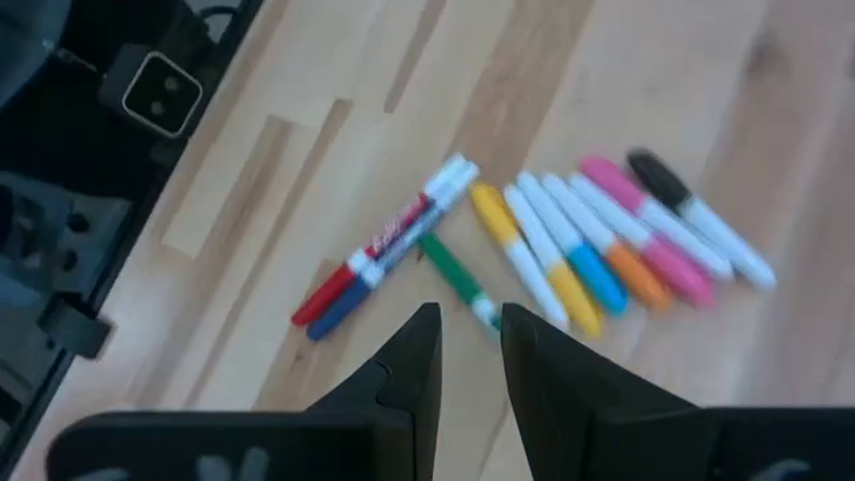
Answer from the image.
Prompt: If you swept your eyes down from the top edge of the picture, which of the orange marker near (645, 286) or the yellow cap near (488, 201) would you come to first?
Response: the yellow cap

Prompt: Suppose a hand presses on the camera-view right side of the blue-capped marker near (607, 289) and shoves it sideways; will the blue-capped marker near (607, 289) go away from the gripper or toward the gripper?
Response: toward the gripper

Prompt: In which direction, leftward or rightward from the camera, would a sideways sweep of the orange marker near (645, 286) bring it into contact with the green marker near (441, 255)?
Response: leftward

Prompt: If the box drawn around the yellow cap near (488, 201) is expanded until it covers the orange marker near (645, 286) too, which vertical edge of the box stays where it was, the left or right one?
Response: left

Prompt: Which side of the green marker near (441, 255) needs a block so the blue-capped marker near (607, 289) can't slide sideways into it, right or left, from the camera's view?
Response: right

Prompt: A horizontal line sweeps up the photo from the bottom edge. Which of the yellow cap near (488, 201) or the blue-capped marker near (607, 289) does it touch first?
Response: the blue-capped marker

